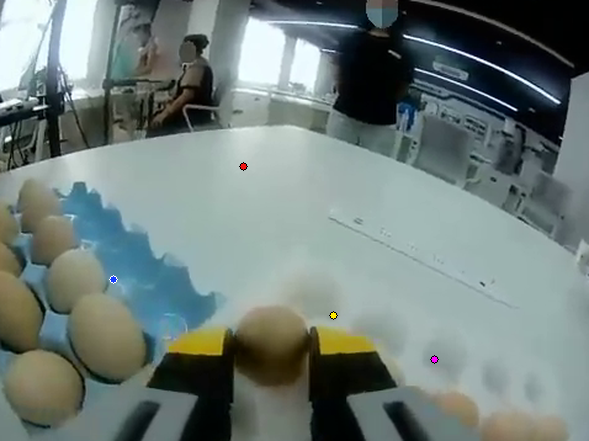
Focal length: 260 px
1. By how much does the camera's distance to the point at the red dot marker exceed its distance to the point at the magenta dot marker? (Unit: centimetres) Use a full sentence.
The offset in depth of the point at the red dot marker relative to the point at the magenta dot marker is 31.2cm.
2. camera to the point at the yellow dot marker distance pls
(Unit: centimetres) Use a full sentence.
The image puts the point at the yellow dot marker at a depth of 15.8cm.
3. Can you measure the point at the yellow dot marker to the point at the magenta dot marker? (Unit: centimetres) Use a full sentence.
In the real scene, the point at the yellow dot marker and the point at the magenta dot marker are separated by 7.7cm, point to point.
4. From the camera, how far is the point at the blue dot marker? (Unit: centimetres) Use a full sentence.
Relative to the camera, the point at the blue dot marker sits at a depth of 13.1cm.
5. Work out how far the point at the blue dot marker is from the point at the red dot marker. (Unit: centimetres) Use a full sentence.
The direct distance between the point at the blue dot marker and the point at the red dot marker works out to 34.3cm.
